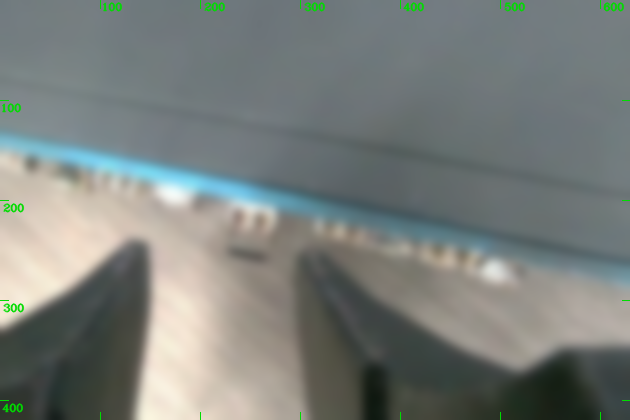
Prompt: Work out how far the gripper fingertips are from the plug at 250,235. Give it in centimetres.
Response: 2.6 cm

